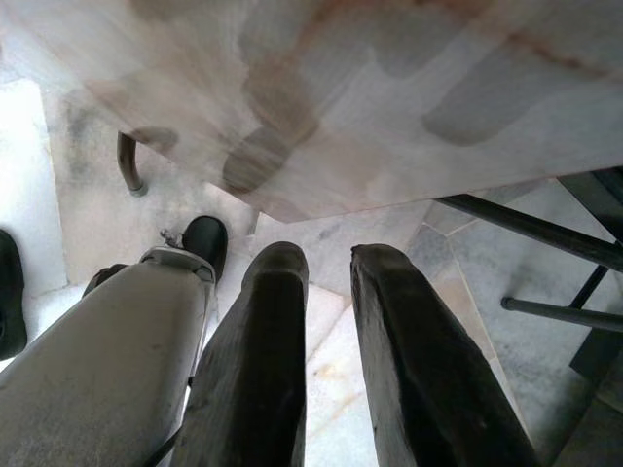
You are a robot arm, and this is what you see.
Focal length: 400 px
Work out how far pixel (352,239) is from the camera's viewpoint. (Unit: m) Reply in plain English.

Approximately 0.641 meters.

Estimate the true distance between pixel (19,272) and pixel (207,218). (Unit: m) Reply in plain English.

About 0.297 meters.

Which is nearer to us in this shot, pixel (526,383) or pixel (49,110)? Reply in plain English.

Should be pixel (49,110).

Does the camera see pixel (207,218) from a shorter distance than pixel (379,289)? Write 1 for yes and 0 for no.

0

